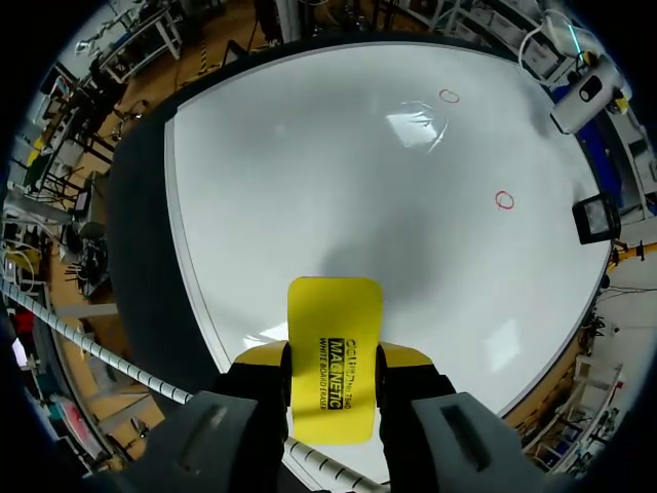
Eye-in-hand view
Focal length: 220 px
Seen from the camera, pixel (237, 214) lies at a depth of nineteen centimetres.
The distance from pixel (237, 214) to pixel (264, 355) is fifteen centimetres.
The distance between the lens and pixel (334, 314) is ten centimetres.
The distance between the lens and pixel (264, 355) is eight centimetres.
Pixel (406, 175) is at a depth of nineteen centimetres.
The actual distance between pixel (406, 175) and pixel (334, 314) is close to sixteen centimetres.
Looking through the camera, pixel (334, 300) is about ten centimetres away.
